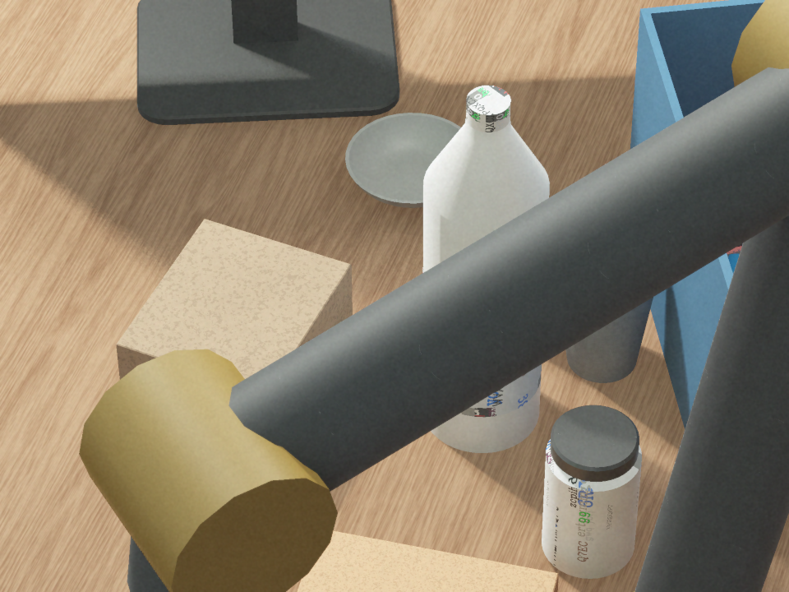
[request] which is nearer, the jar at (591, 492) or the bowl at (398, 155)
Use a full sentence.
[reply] In the comparison between the jar at (591, 492) and the bowl at (398, 155), the closer to the camera is the jar.
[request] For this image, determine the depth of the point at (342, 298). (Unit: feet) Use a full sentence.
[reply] From the lens, the point at (342, 298) is about 7.2 feet away.
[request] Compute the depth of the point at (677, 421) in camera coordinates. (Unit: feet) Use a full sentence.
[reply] The depth of the point at (677, 421) is 7.1 feet.
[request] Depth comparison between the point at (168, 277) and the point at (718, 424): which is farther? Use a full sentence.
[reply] Of the point at (168, 277) and the point at (718, 424), the one farther from the camera is the point at (168, 277).
